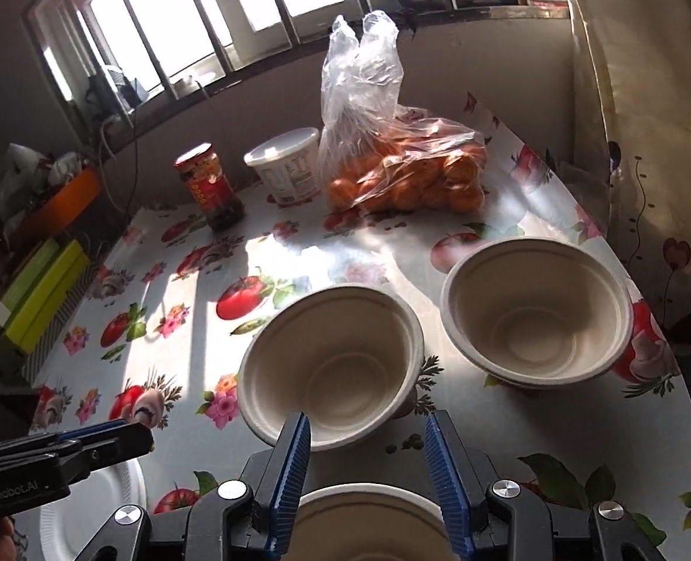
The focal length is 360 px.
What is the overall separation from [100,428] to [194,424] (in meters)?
0.13

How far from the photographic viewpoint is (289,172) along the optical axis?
1.631 feet

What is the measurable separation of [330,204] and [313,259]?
10.4cm

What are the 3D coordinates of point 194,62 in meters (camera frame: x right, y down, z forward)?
(-0.312, -0.459, 0.593)

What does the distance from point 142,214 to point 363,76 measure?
60.4cm

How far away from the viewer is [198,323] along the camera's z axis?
15.49 inches

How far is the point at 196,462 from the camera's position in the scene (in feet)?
0.84

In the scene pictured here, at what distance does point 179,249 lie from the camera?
580mm

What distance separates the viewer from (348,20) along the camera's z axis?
1.780 ft

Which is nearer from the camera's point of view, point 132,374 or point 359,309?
point 359,309

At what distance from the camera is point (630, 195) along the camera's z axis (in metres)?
0.34

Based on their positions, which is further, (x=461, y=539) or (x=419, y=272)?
(x=419, y=272)

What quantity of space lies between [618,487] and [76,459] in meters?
0.30

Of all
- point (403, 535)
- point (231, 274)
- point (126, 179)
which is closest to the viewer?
point (403, 535)

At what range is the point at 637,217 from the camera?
1.127 feet

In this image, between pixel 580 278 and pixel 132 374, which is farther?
pixel 132 374

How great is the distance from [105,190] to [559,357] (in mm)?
950

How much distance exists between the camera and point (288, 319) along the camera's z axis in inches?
10.85

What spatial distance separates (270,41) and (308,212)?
0.39 meters

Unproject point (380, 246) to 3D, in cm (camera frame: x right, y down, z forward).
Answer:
(3.8, -3.6, 38.4)

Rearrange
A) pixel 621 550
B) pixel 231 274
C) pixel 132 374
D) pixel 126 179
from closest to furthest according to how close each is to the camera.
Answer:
pixel 621 550
pixel 132 374
pixel 231 274
pixel 126 179

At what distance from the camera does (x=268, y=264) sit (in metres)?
0.43

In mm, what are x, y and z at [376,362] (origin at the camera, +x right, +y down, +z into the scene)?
(24, 62, 266)
